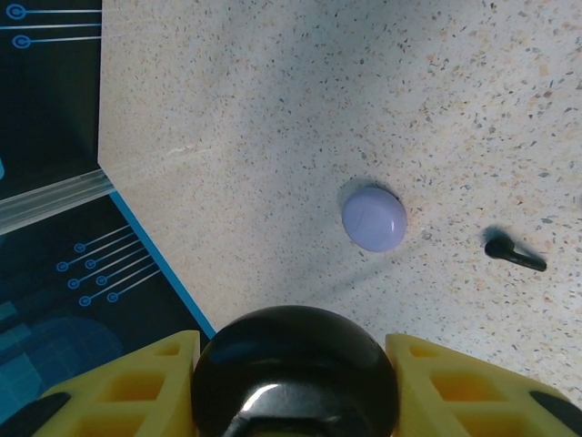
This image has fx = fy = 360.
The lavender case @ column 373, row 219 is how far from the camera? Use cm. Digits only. 25.1
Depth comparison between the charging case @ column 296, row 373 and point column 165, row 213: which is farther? point column 165, row 213
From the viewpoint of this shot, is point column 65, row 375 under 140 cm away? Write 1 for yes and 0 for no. 1
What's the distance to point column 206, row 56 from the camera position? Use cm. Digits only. 32.7
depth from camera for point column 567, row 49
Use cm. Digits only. 15.9
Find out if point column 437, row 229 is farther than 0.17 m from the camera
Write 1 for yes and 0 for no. 1
